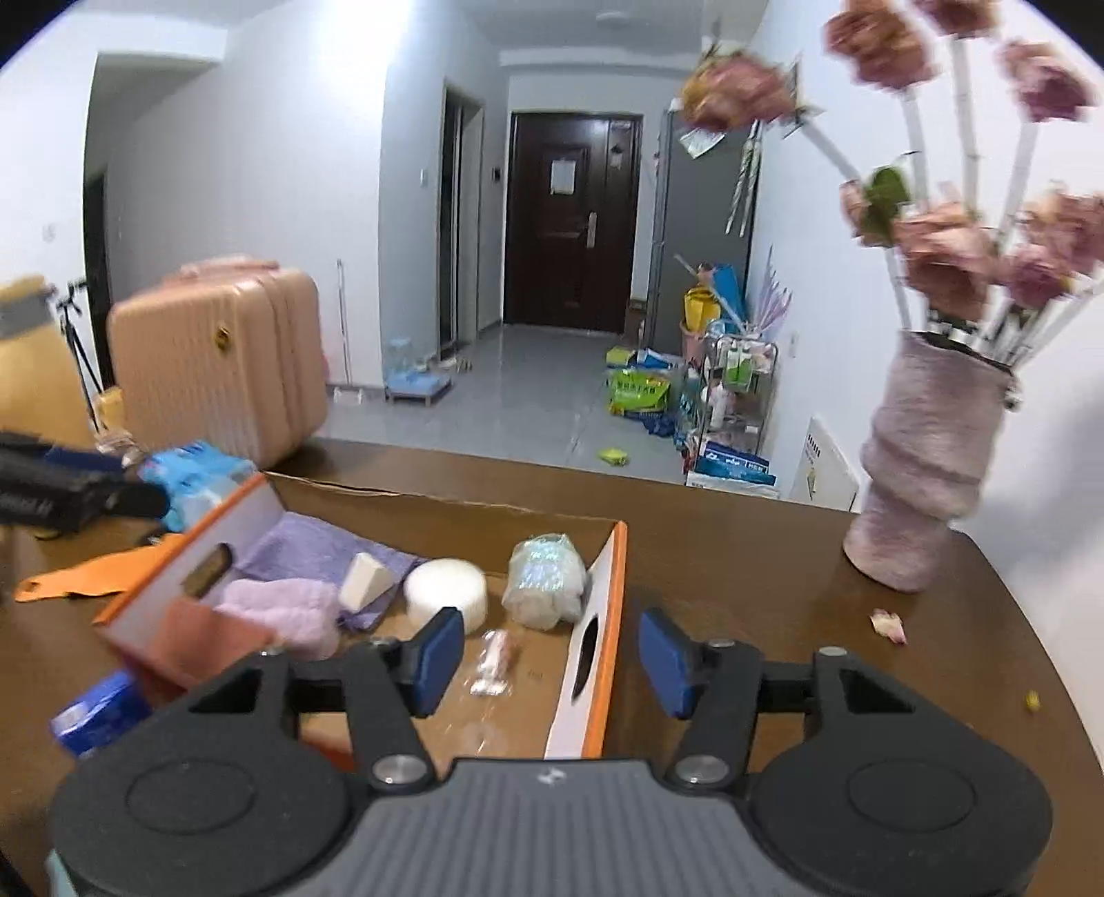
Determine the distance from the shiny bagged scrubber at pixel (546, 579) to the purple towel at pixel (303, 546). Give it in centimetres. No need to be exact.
That's roughly 20 centimetres.
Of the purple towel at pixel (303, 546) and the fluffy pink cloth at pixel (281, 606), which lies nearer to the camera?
It's the fluffy pink cloth.
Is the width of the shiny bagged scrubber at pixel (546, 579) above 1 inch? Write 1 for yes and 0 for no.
1
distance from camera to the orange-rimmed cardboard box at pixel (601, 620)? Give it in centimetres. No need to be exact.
Somewhere near 31 centimetres.
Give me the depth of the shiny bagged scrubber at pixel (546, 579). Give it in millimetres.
The camera is 349 millimetres from the shiny bagged scrubber at pixel (546, 579).
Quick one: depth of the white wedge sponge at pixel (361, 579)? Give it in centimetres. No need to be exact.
Looks like 35 centimetres.
